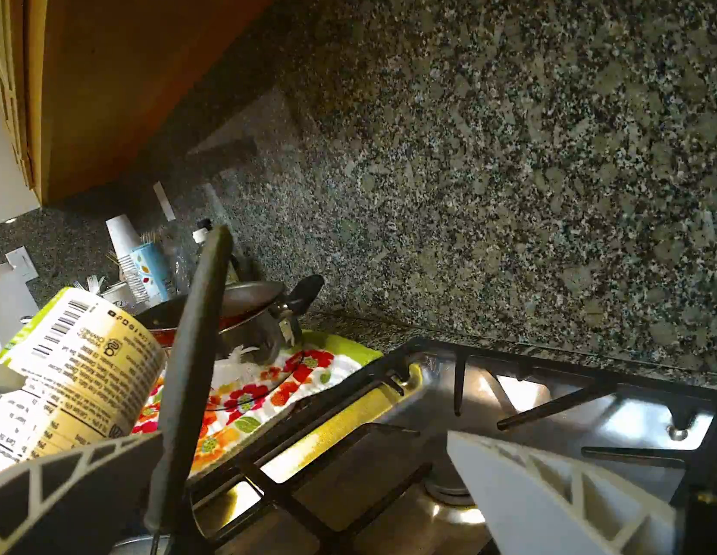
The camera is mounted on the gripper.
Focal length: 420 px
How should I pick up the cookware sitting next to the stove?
Grip it by its black handle and keep it level, in case it is hot or has something inside.
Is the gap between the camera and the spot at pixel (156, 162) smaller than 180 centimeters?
Yep
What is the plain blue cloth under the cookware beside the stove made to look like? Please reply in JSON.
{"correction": "The cloth is not plain blue", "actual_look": "white with red and orange flowers and a green edge"}
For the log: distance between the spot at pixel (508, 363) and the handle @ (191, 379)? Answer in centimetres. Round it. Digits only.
31
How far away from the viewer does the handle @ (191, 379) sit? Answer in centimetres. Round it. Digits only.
15
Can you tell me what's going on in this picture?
A gripper is over a gas stove in a kitchen with a speckled stone backsplash, with cookware on a floral mat, paper cups and a labelled container off to the left.
